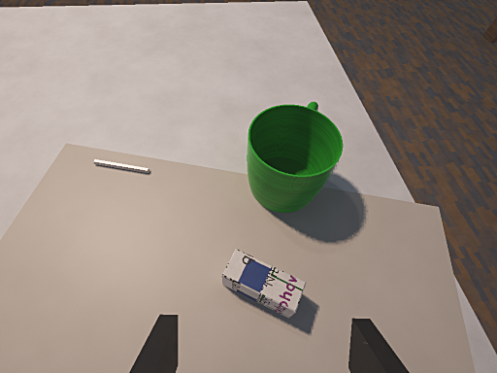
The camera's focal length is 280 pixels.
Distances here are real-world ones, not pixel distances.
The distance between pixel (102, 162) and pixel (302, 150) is 7.7 inches.
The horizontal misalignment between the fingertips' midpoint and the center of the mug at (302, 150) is 5.7 inches.
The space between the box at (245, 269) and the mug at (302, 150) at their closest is 2.1 inches.
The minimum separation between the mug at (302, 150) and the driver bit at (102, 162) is 3.8 inches.
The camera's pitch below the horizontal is 58 deg.
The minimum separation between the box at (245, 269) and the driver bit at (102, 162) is 4.8 inches.
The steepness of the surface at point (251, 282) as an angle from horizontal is 1 deg.
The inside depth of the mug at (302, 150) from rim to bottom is 2.6 inches.
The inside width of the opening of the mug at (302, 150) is 2.9 inches.
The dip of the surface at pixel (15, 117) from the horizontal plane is 0 deg.
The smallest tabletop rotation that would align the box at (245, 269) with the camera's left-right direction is 25 deg.
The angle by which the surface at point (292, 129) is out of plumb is 3 deg.
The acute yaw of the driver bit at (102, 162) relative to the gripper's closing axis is 8 deg.
